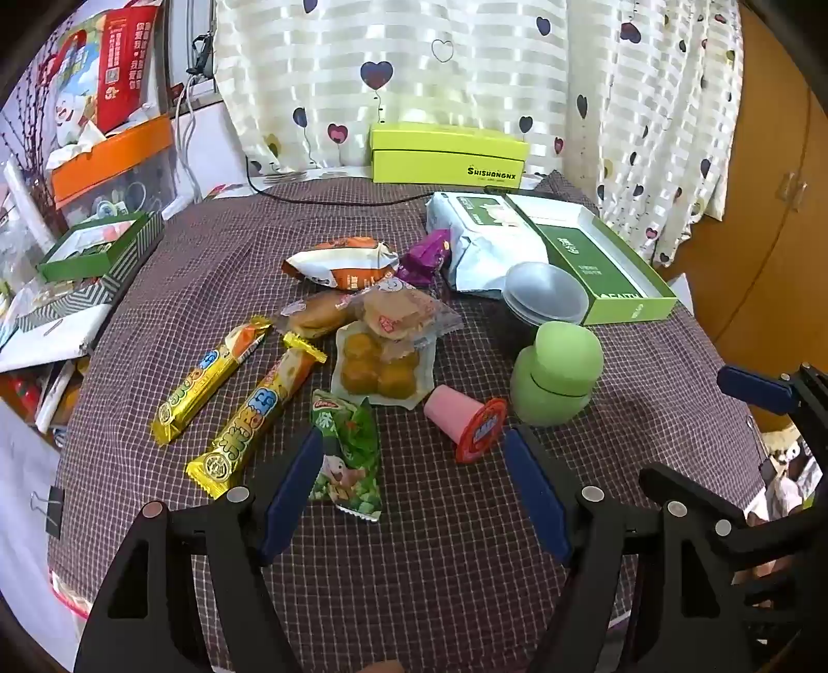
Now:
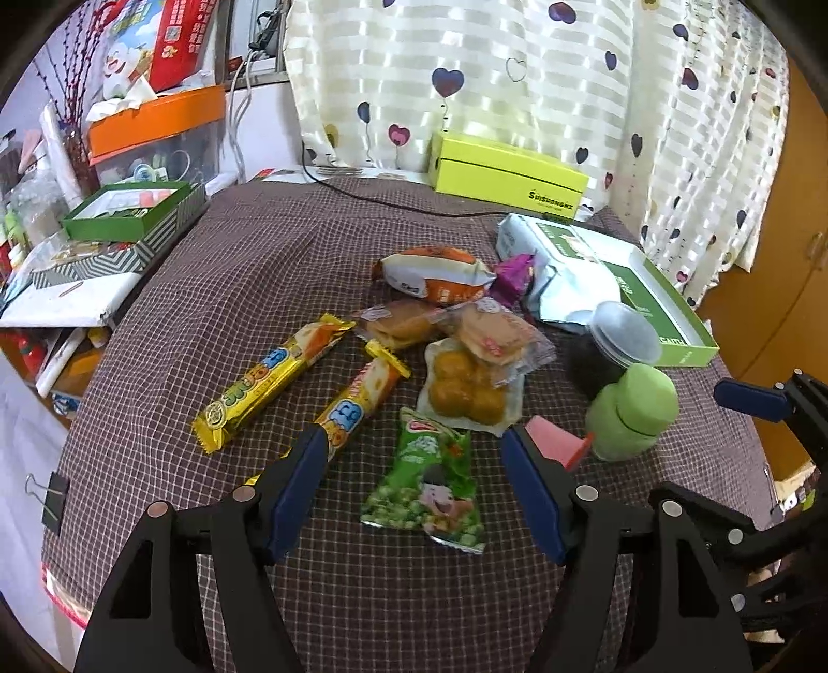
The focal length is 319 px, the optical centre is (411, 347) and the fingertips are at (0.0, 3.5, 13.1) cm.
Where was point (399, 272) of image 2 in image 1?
[306, 267]
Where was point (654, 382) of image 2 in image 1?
[570, 339]
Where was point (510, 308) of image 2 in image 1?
[422, 284]
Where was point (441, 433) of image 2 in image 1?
[342, 409]
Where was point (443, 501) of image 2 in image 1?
[336, 470]
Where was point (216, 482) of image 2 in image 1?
[170, 470]
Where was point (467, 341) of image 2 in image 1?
[369, 322]
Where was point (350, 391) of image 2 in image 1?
[266, 380]
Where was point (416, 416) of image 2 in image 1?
[324, 396]
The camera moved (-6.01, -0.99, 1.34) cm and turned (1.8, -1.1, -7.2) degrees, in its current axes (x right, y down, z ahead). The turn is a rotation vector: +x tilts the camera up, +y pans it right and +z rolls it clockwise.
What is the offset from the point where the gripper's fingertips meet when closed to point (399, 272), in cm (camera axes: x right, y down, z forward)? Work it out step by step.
In image 1: (306, 267)
Lens distortion: too large to triangulate
Depth by eye ≈ 21.9 cm
Right of the camera ≈ -0.8 cm
Down from the camera ≈ -5.3 cm
Offset = (right, down, depth) - fingertips = (-0.8, -5.3, 21.9) - (0.0, 3.5, 13.1) = (-0.8, -8.8, 8.8) cm
Between the fingers? no
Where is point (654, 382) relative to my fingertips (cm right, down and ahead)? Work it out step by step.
In image 1: (570, 339)
Lens distortion: too large to triangulate
Depth by eye ≈ 16.9 cm
Right of the camera ≈ 16.6 cm
Down from the camera ≈ 2.4 cm
Offset = (right, down, depth) - fingertips = (16.6, 2.4, 16.9) - (0.0, 3.5, 13.1) = (16.6, -1.1, 3.8) cm
Between the fingers? no
